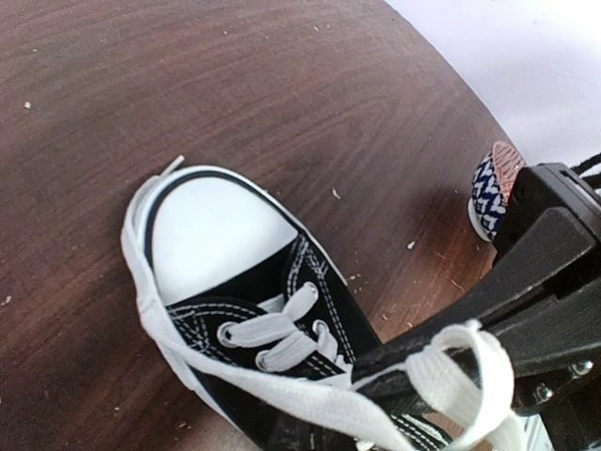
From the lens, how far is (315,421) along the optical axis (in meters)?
0.064

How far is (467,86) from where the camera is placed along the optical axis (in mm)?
420

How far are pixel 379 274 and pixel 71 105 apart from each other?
219 millimetres

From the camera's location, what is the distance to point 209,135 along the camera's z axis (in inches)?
6.95

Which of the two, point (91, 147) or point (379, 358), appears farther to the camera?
point (91, 147)

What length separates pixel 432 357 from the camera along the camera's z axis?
64 mm

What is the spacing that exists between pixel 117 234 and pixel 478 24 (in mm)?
558

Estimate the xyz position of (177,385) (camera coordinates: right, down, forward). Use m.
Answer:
(-0.059, 0.068, 0.124)

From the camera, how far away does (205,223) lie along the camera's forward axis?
0.120 m

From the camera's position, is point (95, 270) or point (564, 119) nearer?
point (95, 270)

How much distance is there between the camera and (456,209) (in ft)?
0.888

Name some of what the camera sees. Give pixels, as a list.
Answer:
- long white lace [282, 390]

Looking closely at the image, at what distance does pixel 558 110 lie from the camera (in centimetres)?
39.2

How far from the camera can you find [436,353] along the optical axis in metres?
0.064

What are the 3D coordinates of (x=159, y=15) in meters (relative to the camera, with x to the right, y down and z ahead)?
(-0.119, -0.175, 0.191)

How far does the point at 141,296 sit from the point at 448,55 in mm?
533

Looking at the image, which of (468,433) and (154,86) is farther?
(154,86)

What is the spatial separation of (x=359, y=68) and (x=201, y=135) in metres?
0.187
